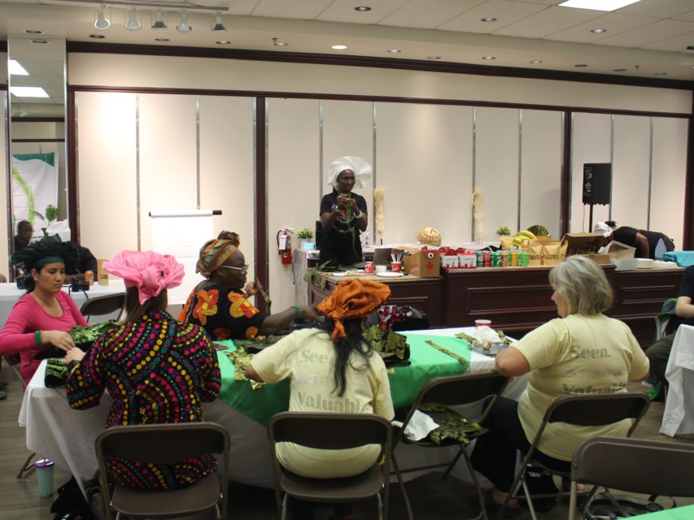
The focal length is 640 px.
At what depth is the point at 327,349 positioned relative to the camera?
243cm

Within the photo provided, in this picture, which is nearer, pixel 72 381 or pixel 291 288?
pixel 72 381

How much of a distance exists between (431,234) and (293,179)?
1901 mm

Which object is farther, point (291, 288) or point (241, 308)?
point (291, 288)

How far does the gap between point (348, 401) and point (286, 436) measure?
0.89 ft

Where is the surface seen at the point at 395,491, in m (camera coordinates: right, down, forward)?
(0.25, 1.20, 3.32)

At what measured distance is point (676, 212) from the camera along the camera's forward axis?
9925 millimetres

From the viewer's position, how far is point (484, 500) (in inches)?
125

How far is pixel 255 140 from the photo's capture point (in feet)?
25.6

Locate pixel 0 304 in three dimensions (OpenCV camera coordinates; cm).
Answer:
(-275, 35, 507)

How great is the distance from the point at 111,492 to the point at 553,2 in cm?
589

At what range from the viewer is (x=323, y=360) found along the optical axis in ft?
7.94

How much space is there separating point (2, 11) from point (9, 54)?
0.84 metres

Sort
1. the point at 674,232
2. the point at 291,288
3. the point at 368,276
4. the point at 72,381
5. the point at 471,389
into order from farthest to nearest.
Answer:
the point at 674,232 → the point at 291,288 → the point at 368,276 → the point at 471,389 → the point at 72,381

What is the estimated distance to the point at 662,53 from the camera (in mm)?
8511

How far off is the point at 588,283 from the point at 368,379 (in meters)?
1.03

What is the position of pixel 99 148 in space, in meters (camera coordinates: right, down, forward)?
(-2.83, -1.28, 7.34)

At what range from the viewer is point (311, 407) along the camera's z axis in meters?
2.43

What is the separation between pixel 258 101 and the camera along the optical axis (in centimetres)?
776

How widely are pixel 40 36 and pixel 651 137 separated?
8.35 m

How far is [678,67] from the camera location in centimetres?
883

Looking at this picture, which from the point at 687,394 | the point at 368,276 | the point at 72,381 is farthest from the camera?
the point at 368,276
